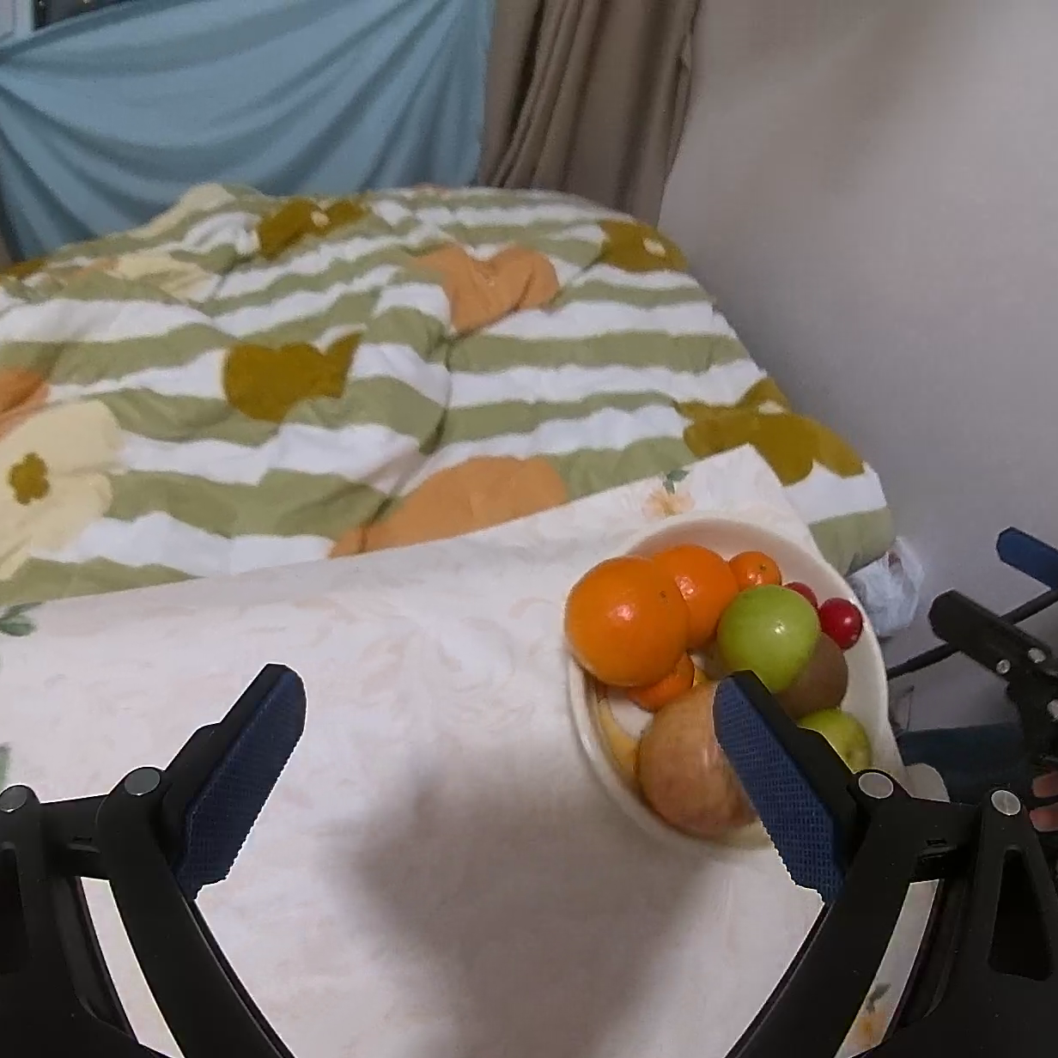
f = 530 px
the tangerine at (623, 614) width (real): 5.3 centimetres
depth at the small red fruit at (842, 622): 26.0 centimetres
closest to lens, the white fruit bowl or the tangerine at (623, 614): the tangerine
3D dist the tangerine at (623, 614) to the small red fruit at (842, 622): 15.4 centimetres
